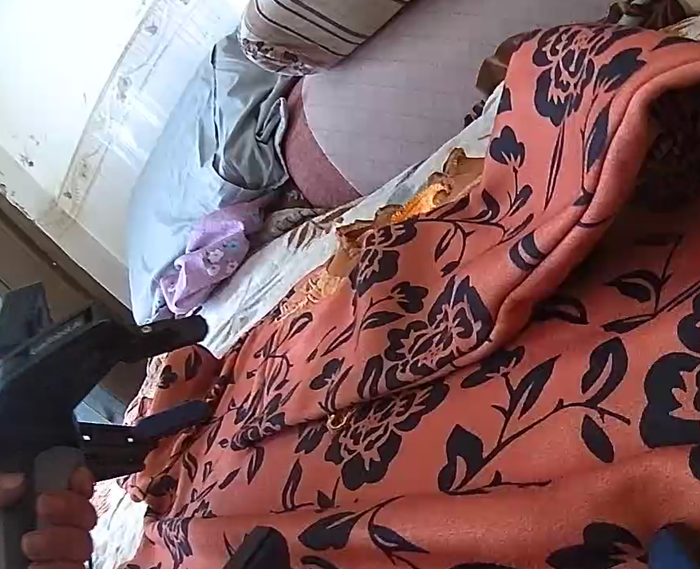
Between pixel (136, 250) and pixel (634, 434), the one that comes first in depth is pixel (634, 434).
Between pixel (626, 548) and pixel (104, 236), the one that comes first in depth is pixel (626, 548).
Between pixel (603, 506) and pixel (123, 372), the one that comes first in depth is pixel (603, 506).
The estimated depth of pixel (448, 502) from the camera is 125 mm.
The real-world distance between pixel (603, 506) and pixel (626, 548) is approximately 12 mm.
